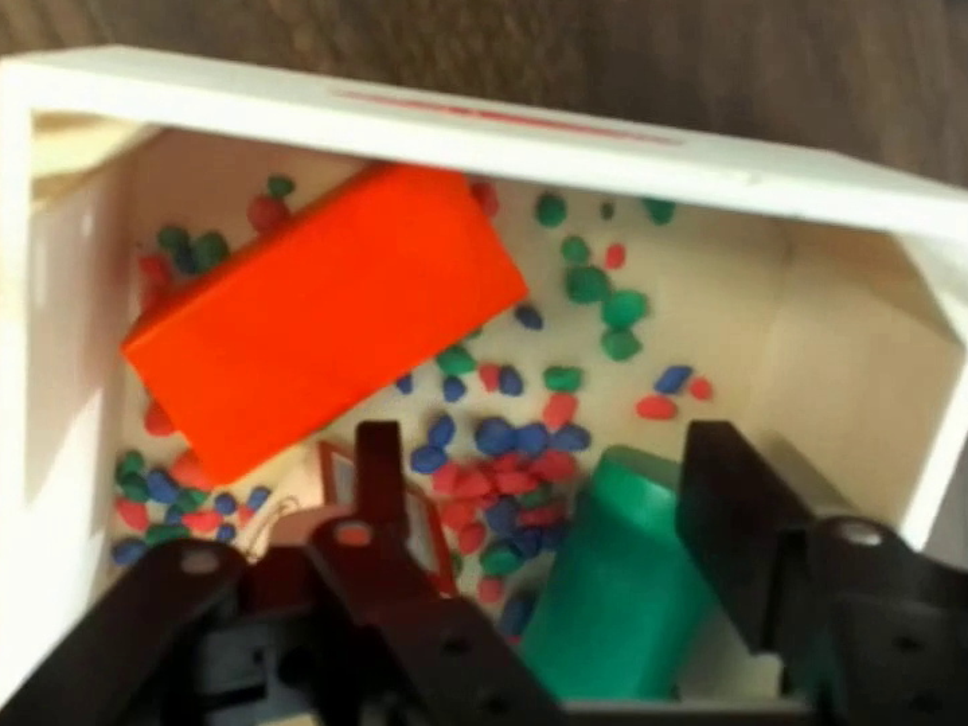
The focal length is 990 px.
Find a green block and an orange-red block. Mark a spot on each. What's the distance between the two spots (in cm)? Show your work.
Green block: pixel (615, 577), depth ≈ 18.0 cm
Orange-red block: pixel (326, 316), depth ≈ 15.4 cm
Difference across the image ≈ 6.9 cm
Depth difference = 18.0 - 15.4 = 2.6 cm
Distance = √(difference across the image² + depth difference²) = √(6.9² + 2.6²) = 7.4 cm
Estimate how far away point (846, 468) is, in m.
0.159
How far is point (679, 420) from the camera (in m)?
0.194
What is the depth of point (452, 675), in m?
0.091
